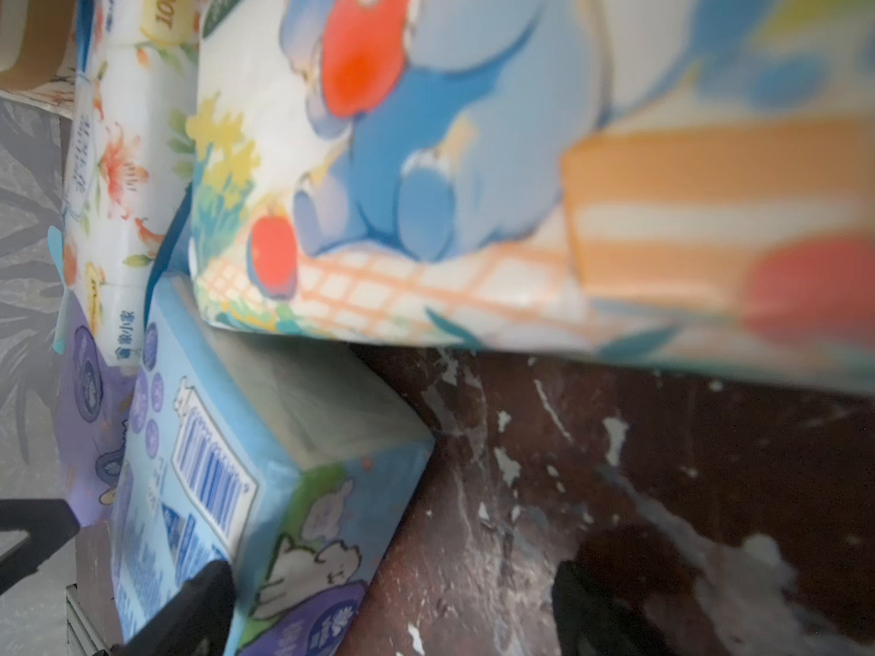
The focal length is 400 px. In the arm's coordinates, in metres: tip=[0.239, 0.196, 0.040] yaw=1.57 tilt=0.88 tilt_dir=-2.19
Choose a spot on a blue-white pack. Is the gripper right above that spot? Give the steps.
Blue-white pack: pixel (279, 453)
Going straight down, the gripper lands at: (466, 535)
Offset right in the image ≈ -0.014 m
Offset up in the image ≈ 0.029 m
Image right, in the arm's axes = (cos(yaw), sin(yaw)) = (cos(1.57), sin(1.57)) = (0.001, 1.000)
Image up, in the arm's axes = (-sin(yaw), cos(yaw)) = (-1.000, 0.001)
Move = offset right × image right + offset up × image up = -0.014 × (0.001, 1.000) + 0.029 × (-1.000, 0.001) = (-0.029, -0.014) m
New position = tip + move = (0.239, 0.196) + (-0.029, -0.014) = (0.210, 0.182) m
Distance to move = √((-0.029)² + (-0.014)²) = 0.032 m
Lined up (within 0.02 m)? 0.032 ≥ 0.02, so no
